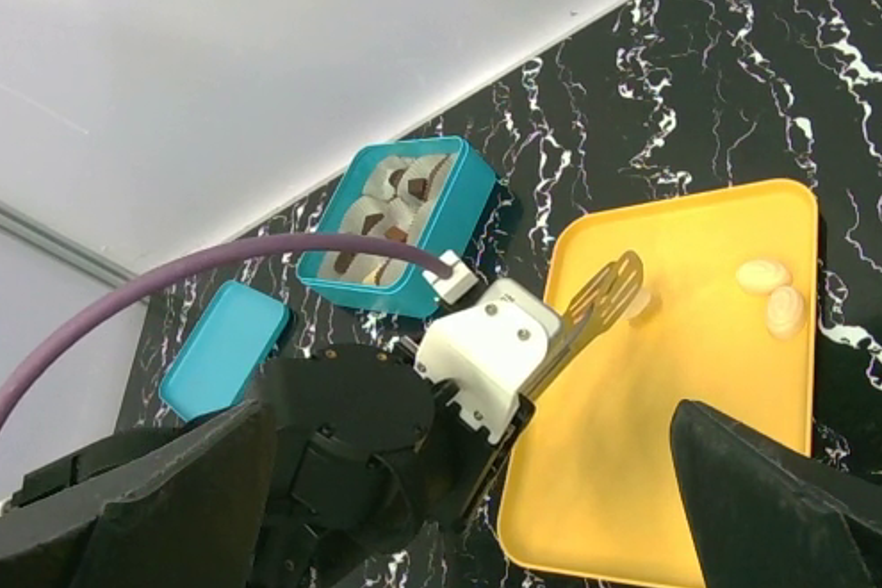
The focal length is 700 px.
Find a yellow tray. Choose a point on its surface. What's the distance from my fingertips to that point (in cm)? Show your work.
Where the fingertips would meet: pixel (471, 419), depth ≈ 14.9 cm
Yellow tray: pixel (592, 503), depth ≈ 50.5 cm
Ahead = object depth - fingertip depth = 50.5 - 14.9 = 35.6 cm
Right of the fingertips ≈ 8.4 cm
Down from the fingertips ≈ 10.7 cm
Straight-line distance = √(ahead² + right² + down²) = √(35.6² + 8.4² + 10.7²) = 38.1 cm
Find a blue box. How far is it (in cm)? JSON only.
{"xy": [465, 191], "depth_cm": 71.0}
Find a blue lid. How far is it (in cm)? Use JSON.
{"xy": [241, 325], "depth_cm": 90.9}
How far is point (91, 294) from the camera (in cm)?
110.2
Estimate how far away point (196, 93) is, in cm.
86.6
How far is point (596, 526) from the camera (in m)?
0.495
